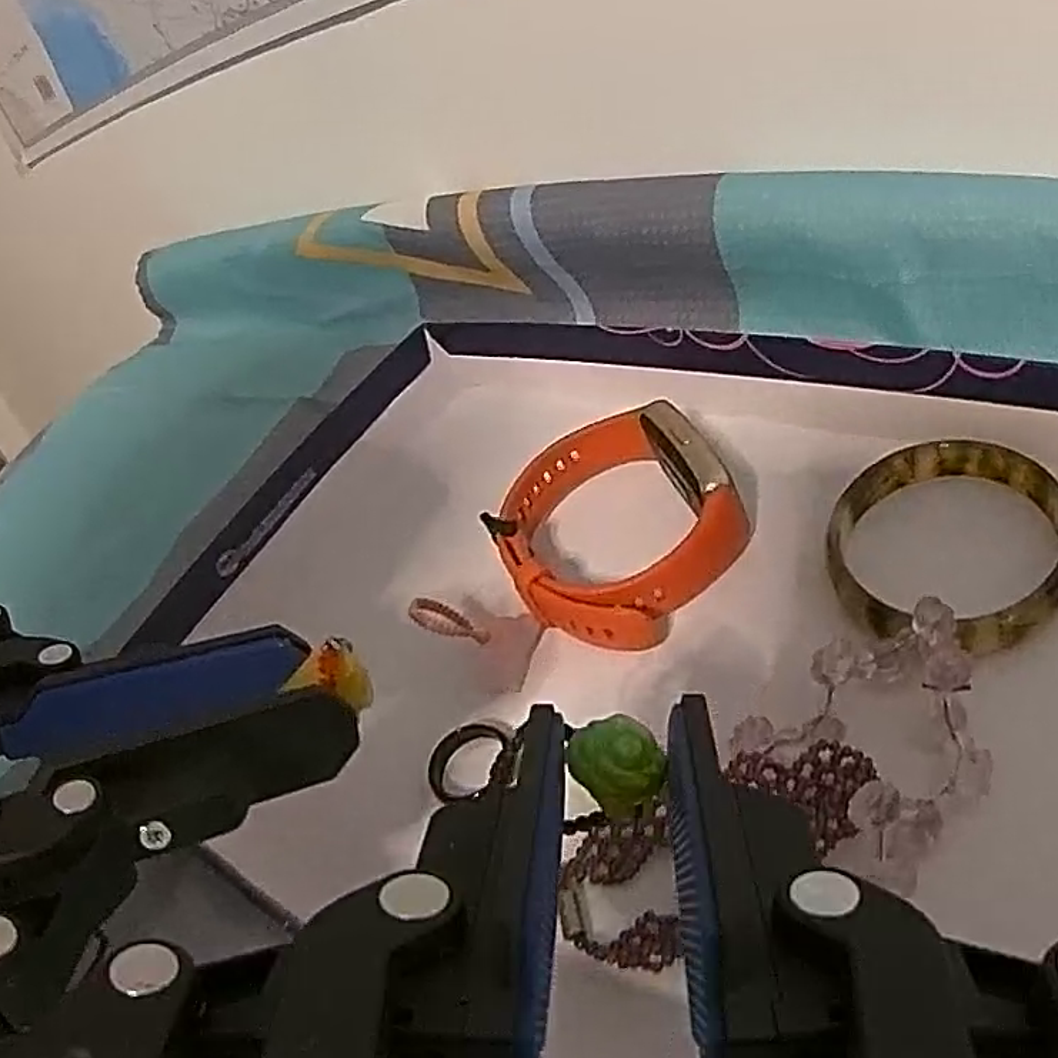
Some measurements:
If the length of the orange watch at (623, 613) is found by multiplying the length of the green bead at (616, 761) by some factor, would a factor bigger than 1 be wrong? No
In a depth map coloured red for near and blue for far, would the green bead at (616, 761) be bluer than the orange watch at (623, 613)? No
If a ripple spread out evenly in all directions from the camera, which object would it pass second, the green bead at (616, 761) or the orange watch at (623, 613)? The orange watch
